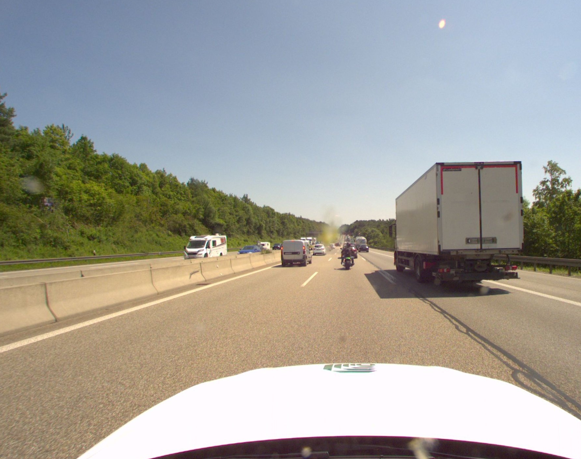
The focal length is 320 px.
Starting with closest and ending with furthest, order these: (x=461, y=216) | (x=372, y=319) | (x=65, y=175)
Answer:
1. (x=372, y=319)
2. (x=461, y=216)
3. (x=65, y=175)

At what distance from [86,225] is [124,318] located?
4961 cm

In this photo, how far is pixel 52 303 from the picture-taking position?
24.7 feet

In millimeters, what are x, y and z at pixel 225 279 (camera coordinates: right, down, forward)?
(-2827, 2312, 15475)

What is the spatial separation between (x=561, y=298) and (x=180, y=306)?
1007 cm

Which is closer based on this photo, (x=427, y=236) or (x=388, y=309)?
(x=388, y=309)

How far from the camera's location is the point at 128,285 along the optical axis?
984 cm

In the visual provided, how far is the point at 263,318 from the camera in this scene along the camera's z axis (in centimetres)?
674

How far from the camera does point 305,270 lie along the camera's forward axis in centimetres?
1908

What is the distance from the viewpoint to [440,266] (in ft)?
33.3

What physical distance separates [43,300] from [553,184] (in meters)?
41.6

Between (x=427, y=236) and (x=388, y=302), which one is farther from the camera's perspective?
(x=427, y=236)

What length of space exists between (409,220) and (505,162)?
16.5 feet

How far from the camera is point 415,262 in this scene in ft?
41.3

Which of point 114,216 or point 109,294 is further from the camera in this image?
point 114,216

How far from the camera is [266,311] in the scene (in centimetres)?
746

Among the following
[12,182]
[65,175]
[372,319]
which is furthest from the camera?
[65,175]

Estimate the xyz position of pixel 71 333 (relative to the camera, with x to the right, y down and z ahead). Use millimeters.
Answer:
(-3875, 1882, 6507)

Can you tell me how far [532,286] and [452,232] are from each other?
3948mm

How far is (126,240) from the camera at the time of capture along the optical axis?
173 ft

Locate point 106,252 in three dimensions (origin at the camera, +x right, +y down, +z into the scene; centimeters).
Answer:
(-2227, 298, 4444)

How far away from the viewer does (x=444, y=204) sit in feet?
27.8

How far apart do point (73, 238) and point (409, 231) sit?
4442cm
